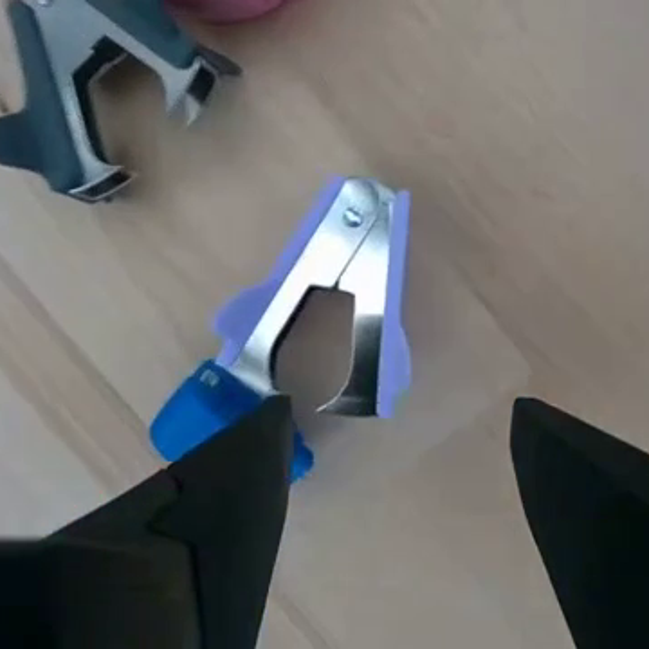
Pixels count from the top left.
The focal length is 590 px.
From the hand's current position, the blue staple remover seen at <318, 325> is to the left.
The dark grey staple remover seen at <45, 112> is located 0.10 m from the end effector's fingertips.
The distance between the lens and the blue staple remover seen at <318, 325> is 0.15 m.
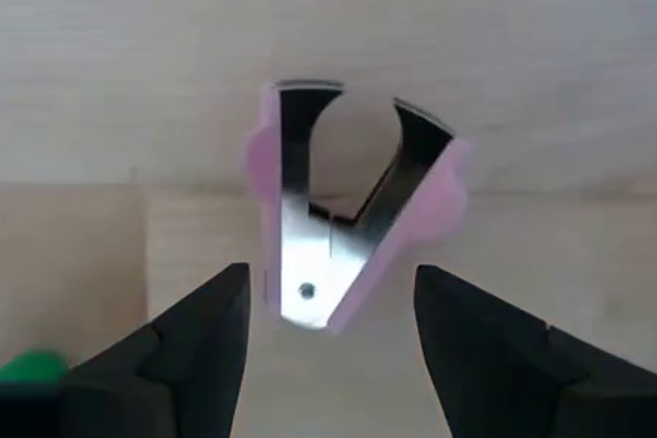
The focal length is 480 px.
The distance between the lens and the pink staple remover seen at <315, 260> is 0.11 m.
